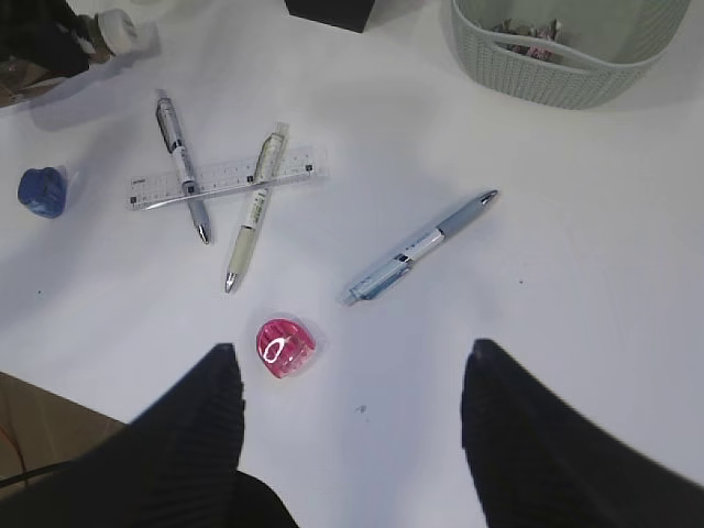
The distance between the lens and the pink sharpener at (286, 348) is 16 inches.
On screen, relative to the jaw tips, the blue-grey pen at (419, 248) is higher.
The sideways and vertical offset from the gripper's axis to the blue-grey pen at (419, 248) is 2 inches to the right and 4 inches down.
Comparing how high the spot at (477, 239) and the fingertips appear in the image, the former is higher.
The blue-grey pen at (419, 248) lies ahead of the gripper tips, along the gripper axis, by 11 inches.
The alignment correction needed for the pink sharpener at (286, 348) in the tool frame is 2 inches to the left and 6 inches down.
